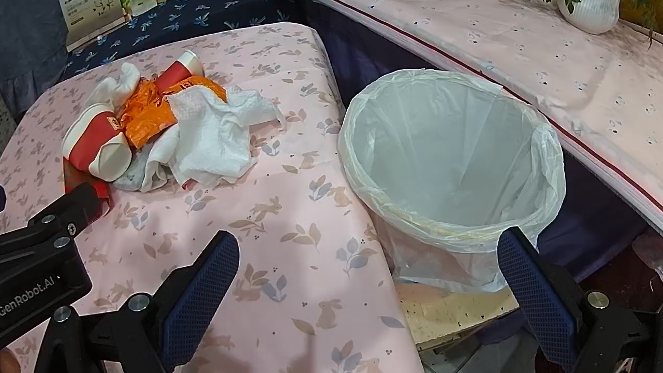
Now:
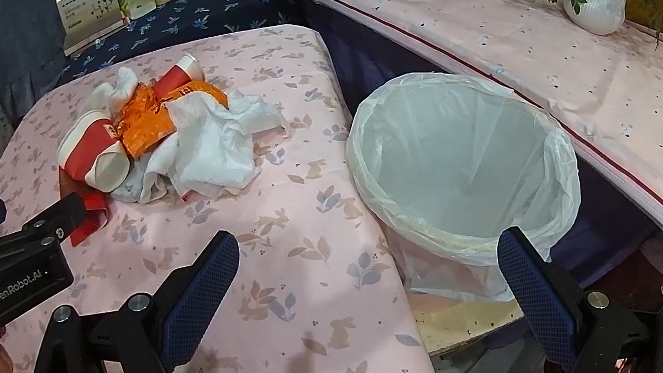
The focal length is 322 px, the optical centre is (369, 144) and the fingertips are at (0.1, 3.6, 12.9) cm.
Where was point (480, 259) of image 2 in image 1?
[463, 246]
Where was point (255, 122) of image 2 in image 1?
[252, 115]
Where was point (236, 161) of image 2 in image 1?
[233, 152]
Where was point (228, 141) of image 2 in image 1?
[226, 133]
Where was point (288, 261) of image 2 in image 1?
[280, 245]
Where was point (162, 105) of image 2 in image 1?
[164, 98]
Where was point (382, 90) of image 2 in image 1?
[374, 86]
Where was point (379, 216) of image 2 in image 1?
[367, 204]
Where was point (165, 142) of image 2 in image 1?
[166, 133]
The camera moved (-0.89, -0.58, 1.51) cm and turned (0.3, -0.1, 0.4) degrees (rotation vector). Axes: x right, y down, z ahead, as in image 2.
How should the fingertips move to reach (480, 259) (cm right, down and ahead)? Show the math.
Match in image 1: (463, 246)
Lens distortion: too large to triangulate
Depth ≈ 23.1 cm
Right of the camera ≈ 8.7 cm
Down from the camera ≈ 9.0 cm
Offset = (right, down, depth) - fingertips = (8.7, 9.0, 23.1) - (0.1, 3.6, 12.9) = (8.6, 5.4, 10.2) cm
Would closing now pinch that exact spot? no
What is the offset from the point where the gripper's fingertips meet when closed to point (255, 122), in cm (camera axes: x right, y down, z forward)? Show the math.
Match in image 1: (252, 115)
Lens distortion: small
With the camera's turn undone = (252, 115) rotated by (-0.3, 0.1, -0.4) degrees = (252, 118)
Shift in y = 118 - 122 = -4 px, too small to triangulate
Depth ≈ 29.3 cm
Right of the camera ≈ -10.9 cm
Down from the camera ≈ -2.1 cm
Offset = (right, down, depth) - fingertips = (-10.9, -2.1, 29.3) - (0.1, 3.6, 12.9) = (-11.0, -5.7, 16.4) cm
Would closing now pinch that exact spot? no
